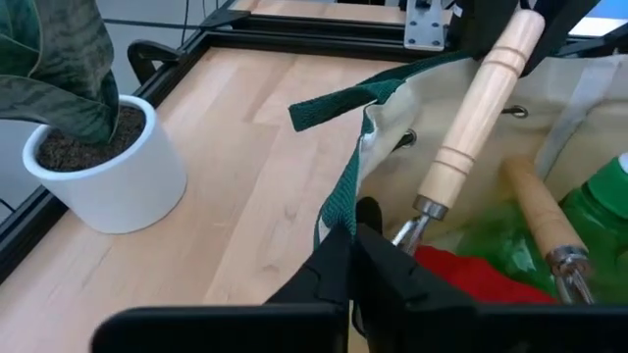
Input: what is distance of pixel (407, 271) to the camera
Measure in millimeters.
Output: Pixel (407, 271) sits about 70 millimeters away.
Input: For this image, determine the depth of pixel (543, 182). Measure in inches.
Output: 7.8 inches from the camera.
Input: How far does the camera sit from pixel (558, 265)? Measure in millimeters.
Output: 137 millimeters from the camera.
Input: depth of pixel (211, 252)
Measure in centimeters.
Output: I'd say 25.2 centimeters.
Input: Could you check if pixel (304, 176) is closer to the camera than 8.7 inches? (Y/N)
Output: N
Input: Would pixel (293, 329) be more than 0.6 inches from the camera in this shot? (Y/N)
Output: Y
